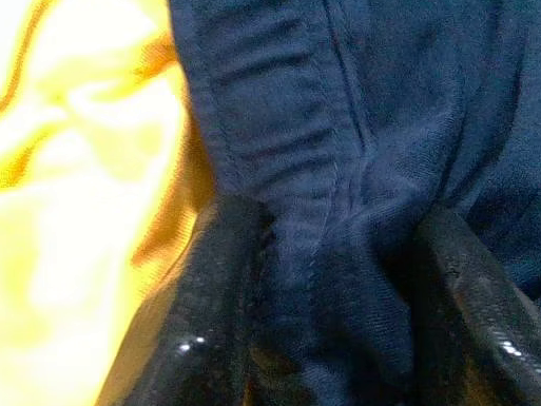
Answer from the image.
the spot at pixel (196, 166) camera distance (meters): 0.111
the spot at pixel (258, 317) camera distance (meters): 0.084
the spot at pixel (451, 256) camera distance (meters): 0.069
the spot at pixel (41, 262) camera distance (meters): 0.108
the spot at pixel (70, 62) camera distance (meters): 0.123
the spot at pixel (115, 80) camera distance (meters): 0.121
